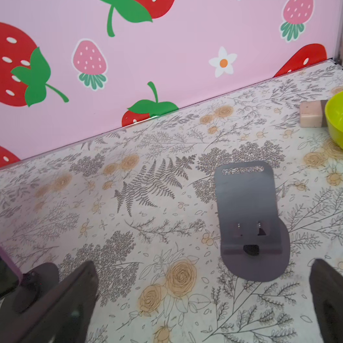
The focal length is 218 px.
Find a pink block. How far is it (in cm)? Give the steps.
Position in the image: (312, 113)
Edge pixels: (313, 100), (313, 127)
Apparent size = 127 − 100 = 27 px
Actual size ≈ 4.3 cm
Depth = focal length × actual size / apparent size = 218 × 4.3 / 27 = 34.7 cm
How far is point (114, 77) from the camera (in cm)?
48.2
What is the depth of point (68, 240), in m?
0.344
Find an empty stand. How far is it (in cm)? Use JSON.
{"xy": [247, 215], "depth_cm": 21.7}
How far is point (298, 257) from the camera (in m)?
0.246
